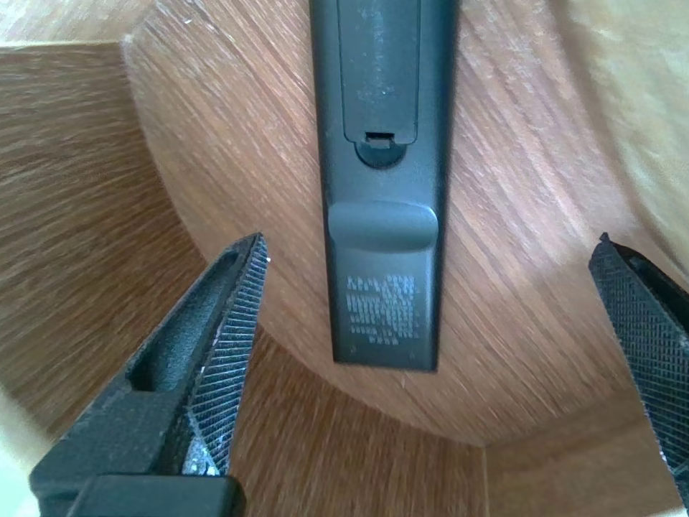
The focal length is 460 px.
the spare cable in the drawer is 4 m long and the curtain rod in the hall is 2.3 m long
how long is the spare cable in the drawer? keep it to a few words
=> 4 m
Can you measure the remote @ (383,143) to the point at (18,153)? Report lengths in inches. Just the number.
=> 4.6
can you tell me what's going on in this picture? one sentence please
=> a black remote control lies face down on a brown wood-grain surface with a curved edge, with two dark ridged gripper fingers reaching in from the sides.
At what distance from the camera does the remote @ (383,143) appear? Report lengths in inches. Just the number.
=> 6.5
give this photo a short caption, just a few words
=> face-down remote between gripper fingers
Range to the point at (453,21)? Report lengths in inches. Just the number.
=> 5.9
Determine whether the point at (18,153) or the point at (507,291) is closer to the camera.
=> point at (18,153)
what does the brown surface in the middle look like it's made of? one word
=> wood
